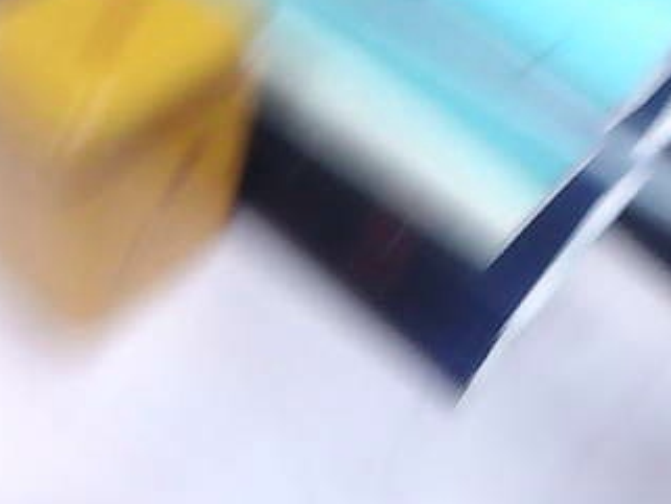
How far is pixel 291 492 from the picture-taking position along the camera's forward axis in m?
0.354

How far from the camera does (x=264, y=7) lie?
0.375 meters

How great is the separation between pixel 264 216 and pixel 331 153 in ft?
0.133

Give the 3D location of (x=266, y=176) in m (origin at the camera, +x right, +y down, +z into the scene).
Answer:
(-0.029, -0.031, 0.395)

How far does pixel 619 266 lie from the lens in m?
0.442

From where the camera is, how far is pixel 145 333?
0.379m

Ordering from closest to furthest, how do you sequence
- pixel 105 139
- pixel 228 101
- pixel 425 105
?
pixel 105 139, pixel 228 101, pixel 425 105

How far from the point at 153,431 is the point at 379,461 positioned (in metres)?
0.084

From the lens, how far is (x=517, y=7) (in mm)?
390

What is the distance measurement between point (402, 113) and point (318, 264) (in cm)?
7.3

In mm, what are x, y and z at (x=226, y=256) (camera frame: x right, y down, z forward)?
(-46, 2, 405)

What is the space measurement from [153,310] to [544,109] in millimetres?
172

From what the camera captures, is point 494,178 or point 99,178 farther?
point 494,178

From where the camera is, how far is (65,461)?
1.135 feet

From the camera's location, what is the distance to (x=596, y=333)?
16.49 inches

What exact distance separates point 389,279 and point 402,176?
0.133 ft

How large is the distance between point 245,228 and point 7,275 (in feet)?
0.343

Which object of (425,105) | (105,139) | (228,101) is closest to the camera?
(105,139)

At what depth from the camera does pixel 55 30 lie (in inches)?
11.38

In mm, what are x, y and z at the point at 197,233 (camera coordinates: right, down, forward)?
(-54, -8, 378)

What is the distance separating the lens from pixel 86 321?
353 mm

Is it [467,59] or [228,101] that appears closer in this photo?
[228,101]

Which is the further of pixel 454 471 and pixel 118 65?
pixel 454 471
